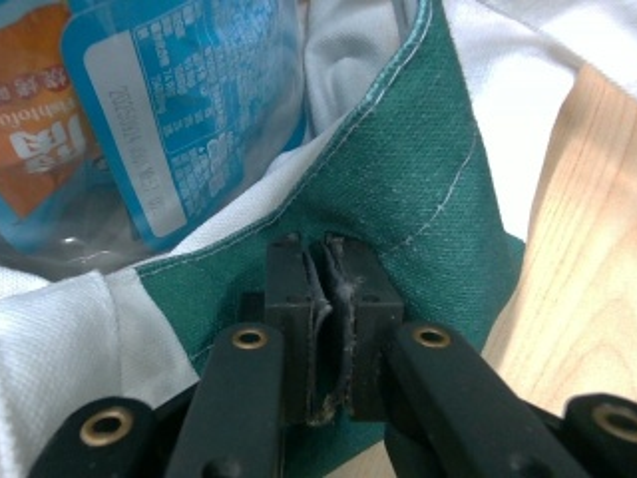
<question>camera to the spot at pixel (289, 261) distance pls
[centimetres] Just the number.</question>
<answer>9.0</answer>
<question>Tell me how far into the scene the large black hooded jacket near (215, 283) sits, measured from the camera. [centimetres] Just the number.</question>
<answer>Not visible.</answer>
<question>At which pixel can you see any bag, and how far away, in centimetres?</question>
<answer>(415, 200), 10.2 cm</answer>
